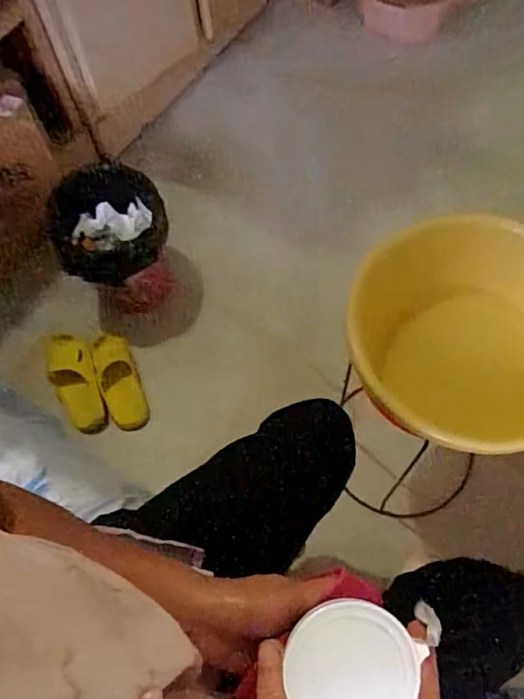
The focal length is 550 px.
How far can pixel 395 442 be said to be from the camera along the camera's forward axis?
124.3 centimetres

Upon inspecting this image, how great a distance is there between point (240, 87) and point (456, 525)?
4.012ft

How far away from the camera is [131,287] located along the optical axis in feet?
4.76

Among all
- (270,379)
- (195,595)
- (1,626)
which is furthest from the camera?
(270,379)

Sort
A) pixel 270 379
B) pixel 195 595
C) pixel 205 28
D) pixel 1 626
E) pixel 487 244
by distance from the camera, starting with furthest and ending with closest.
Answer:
pixel 270 379
pixel 205 28
pixel 487 244
pixel 195 595
pixel 1 626

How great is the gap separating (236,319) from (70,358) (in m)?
0.43

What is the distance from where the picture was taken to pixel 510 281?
2.803 feet

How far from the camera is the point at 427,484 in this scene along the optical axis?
46.55 inches

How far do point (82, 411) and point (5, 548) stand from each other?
107.4cm

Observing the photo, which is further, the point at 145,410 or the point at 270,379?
the point at 270,379

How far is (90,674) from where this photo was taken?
0.831ft

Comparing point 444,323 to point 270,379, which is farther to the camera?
point 270,379

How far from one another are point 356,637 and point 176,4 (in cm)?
130.3

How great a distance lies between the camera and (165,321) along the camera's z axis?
1496 mm

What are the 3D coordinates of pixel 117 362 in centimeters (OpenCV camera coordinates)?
(-34.0, 4.7, 136.1)

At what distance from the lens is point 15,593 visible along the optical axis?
0.27 metres

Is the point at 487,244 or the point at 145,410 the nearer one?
the point at 487,244

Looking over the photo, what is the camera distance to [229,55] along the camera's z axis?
5.002ft

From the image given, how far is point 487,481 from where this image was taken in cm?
113.8

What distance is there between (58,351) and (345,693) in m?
1.24

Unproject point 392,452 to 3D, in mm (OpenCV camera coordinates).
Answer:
(308, 247, 1238)

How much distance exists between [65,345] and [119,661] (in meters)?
1.18

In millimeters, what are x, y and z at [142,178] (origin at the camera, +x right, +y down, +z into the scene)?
(-269, -377, 1416)
